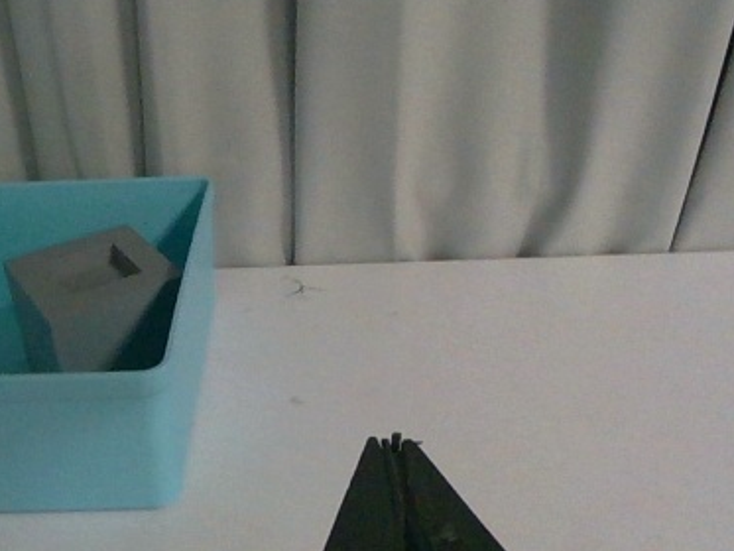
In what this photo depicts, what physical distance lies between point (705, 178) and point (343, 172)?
0.29 metres

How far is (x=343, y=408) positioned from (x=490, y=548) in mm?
440

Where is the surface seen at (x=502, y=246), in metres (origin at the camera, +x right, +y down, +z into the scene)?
(0.115, -0.025, 0.688)

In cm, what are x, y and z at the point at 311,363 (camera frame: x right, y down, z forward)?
(-4.0, 6.2, 55.4)

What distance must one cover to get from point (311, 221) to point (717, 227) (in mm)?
341

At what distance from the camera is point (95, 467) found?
40.3 cm

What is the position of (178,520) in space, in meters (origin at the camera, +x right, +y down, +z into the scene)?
(-0.105, 0.136, 0.426)

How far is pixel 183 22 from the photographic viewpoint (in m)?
0.54

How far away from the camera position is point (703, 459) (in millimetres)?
484

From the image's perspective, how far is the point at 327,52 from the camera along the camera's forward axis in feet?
1.82

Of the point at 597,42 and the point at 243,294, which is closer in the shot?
the point at 597,42

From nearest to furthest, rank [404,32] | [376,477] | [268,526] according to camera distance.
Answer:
[376,477], [268,526], [404,32]

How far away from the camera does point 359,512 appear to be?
0.08m

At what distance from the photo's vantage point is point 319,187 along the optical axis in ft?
2.06

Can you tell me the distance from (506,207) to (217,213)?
24.0 centimetres

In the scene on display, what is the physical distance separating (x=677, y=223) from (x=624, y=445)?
26.0cm

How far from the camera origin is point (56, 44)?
53.0cm

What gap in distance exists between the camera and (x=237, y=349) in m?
0.56

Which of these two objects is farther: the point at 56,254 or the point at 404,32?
the point at 404,32

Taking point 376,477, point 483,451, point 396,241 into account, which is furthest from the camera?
point 396,241

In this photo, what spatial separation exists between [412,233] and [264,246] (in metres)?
0.12

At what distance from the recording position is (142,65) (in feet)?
1.82
